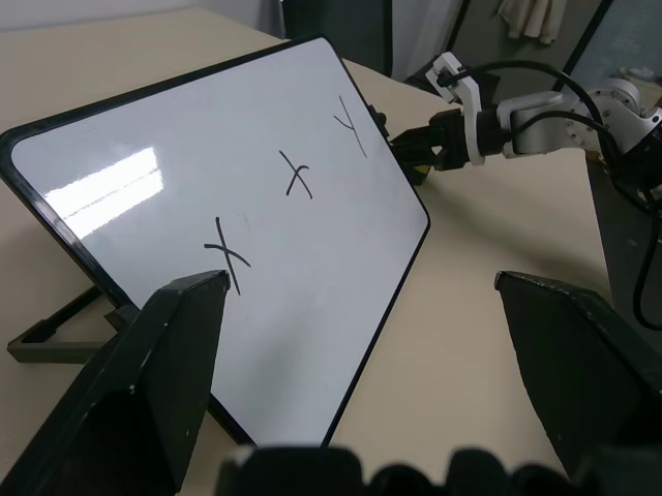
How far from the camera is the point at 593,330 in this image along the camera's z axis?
0.223 ft

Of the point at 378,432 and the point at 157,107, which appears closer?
the point at 157,107

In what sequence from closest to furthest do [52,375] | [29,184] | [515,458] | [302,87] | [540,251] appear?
[29,184] < [52,375] < [515,458] < [302,87] < [540,251]

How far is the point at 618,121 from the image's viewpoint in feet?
1.100

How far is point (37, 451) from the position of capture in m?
0.053

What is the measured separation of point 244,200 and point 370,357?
0.432ft

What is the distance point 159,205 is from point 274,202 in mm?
71

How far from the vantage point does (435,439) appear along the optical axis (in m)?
0.241

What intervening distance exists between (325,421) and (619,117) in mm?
330

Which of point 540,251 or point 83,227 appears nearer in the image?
point 83,227

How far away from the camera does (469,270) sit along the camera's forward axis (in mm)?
366

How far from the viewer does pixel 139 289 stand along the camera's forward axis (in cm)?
16.6

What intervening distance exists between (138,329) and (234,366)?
0.129m

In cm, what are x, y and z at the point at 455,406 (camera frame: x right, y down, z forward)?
(7.8, 10.0, 26.0)

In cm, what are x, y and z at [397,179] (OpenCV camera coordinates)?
(5.9, -6.1, 36.8)

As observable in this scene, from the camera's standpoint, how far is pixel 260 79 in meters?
0.262

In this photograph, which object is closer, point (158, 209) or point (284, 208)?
point (158, 209)

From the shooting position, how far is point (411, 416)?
0.248 metres

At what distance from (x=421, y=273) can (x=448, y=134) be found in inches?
6.12

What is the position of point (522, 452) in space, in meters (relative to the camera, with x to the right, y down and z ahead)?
(0.115, 0.123, 0.247)

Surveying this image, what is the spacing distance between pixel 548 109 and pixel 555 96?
0.012m

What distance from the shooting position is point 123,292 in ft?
0.528

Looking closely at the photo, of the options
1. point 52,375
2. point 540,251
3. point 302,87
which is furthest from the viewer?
point 540,251
